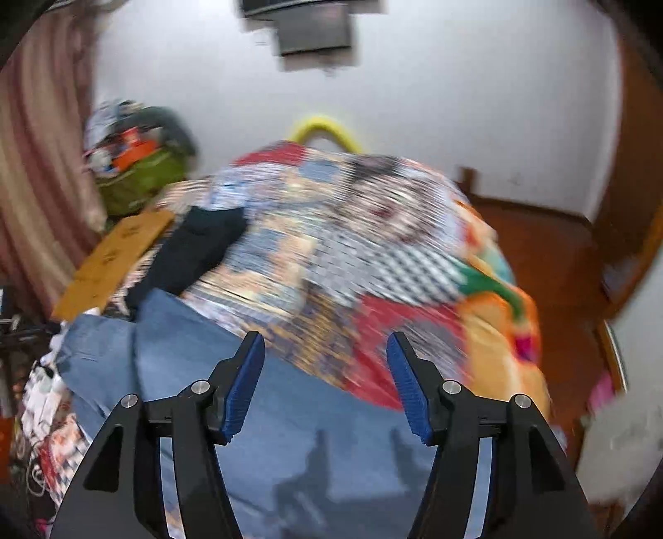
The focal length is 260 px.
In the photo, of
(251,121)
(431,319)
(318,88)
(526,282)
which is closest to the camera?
(431,319)

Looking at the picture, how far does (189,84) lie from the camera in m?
1.117

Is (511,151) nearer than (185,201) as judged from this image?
No

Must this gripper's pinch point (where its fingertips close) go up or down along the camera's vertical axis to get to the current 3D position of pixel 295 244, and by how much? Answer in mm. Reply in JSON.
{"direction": "up", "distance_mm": 89}

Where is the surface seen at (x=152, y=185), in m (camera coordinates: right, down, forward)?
(-1.061, -0.555, 1.259)

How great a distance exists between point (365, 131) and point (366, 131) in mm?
10

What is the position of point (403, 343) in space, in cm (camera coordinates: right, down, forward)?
(3.2, 2.8, 9.8)

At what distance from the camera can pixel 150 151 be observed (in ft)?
3.925

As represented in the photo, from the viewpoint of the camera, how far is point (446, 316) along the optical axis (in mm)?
346

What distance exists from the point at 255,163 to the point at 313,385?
0.669 m

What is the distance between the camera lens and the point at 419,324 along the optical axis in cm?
34.0

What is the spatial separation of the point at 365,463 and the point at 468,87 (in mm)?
1600

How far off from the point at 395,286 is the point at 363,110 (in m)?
1.219

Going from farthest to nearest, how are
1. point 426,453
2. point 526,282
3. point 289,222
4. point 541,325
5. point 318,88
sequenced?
point 318,88 > point 526,282 > point 541,325 > point 289,222 > point 426,453

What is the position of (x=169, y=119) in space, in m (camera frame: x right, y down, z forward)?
(-0.963, -0.974, 1.164)

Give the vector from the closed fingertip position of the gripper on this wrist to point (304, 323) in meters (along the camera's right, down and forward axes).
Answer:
(-0.027, 0.026, 0.200)

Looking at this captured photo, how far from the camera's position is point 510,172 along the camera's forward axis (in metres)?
1.239

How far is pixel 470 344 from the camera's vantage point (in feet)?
0.978

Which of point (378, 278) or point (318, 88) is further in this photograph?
point (318, 88)

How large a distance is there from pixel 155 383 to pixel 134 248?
0.628 m

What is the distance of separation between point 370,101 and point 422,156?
1.479 ft

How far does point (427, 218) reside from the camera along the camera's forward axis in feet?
1.427

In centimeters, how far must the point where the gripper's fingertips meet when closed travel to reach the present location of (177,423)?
8.6

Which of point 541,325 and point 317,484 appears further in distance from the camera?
point 541,325

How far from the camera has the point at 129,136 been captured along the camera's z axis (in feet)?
3.384

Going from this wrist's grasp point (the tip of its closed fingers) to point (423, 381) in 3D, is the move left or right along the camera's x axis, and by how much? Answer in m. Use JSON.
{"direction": "right", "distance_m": 0.032}

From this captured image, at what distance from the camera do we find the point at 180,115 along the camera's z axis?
1.270m
